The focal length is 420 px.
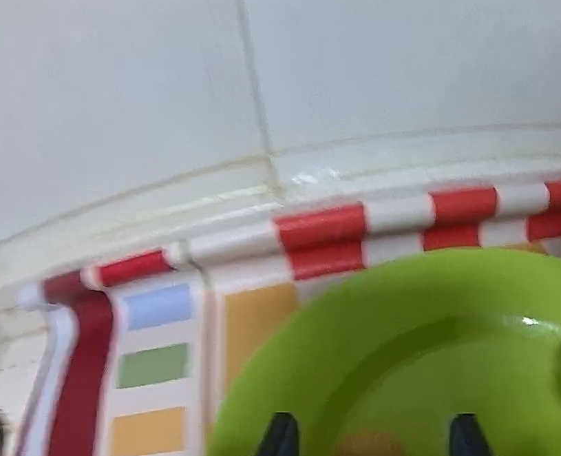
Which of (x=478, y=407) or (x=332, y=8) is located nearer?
(x=478, y=407)

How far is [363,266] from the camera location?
21.7 cm

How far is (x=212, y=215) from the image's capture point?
20.8 cm

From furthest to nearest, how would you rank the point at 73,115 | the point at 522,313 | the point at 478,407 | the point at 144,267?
1. the point at 144,267
2. the point at 73,115
3. the point at 522,313
4. the point at 478,407

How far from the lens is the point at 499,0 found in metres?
0.154

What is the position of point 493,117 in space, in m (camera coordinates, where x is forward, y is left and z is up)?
(0.191, -0.104, 0.061)

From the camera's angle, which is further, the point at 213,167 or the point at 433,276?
the point at 213,167

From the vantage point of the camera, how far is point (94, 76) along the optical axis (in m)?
0.171

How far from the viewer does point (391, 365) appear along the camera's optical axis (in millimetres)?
160

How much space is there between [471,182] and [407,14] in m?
0.089

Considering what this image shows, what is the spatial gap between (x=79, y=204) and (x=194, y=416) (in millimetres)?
125

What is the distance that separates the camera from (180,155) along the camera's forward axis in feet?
0.657

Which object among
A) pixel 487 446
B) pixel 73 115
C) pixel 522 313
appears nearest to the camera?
pixel 487 446

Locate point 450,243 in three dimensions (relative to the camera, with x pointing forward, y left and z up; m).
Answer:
(0.209, -0.089, -0.006)

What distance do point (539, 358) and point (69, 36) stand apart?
246mm

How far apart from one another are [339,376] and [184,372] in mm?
79

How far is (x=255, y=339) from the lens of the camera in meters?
0.197

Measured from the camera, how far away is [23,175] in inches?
7.68

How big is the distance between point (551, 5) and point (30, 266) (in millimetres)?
302

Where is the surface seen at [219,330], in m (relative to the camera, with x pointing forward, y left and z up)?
(0.207, 0.032, -0.050)

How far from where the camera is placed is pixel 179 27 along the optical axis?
6.39 inches

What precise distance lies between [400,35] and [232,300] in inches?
5.99

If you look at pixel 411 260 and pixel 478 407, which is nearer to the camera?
pixel 478 407
